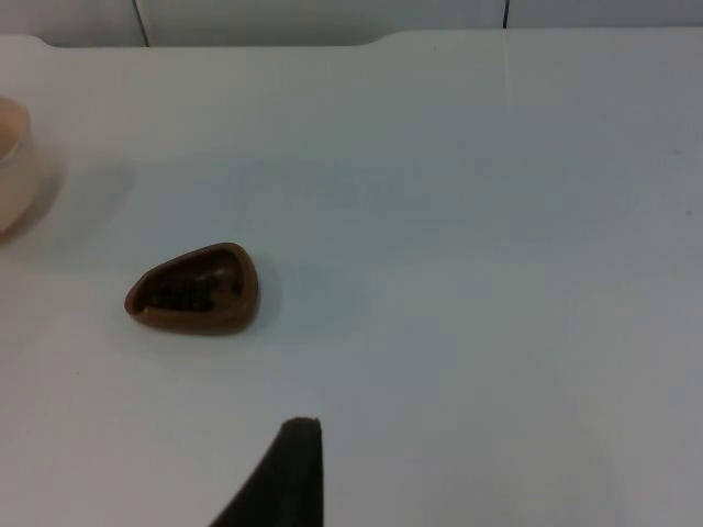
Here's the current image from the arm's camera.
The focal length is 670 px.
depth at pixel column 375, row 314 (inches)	19.1
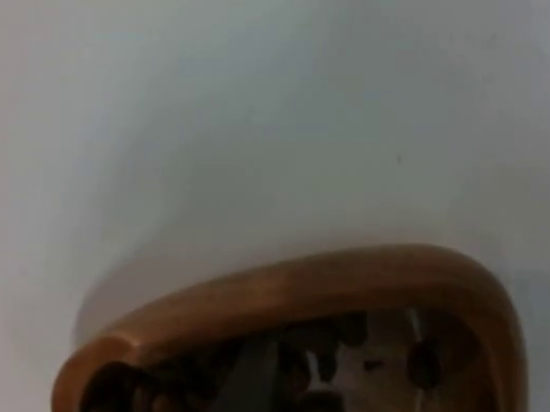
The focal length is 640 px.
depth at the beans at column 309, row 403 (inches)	5.8
